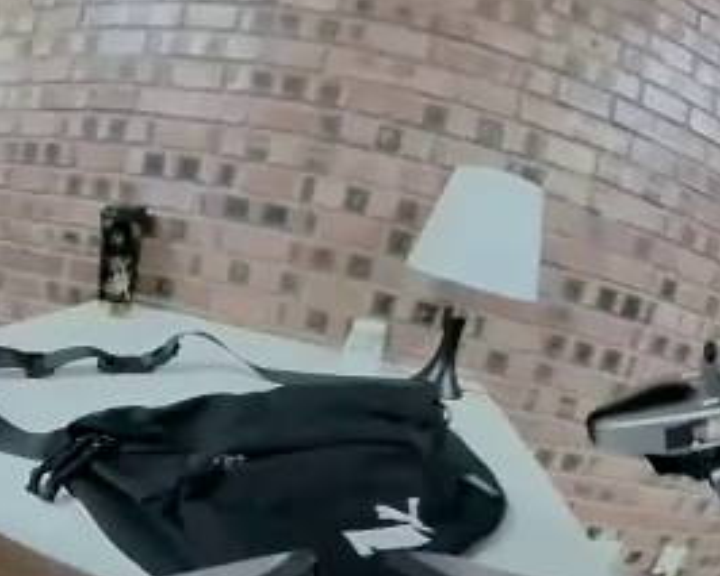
Q: As seen in the photo, which lies farther from the camera: the bag at column 258, row 474 or the surface at column 185, row 144?
A: surface at column 185, row 144
Q: Would you say the surface at column 226, row 171 is behind the surface at column 96, row 339, depth-wise, from the camera's view? True or false?
A: true
Q: Along the viewing direction, how far away is the surface at column 558, row 528, in centimeters? Number only.
A: 33.8
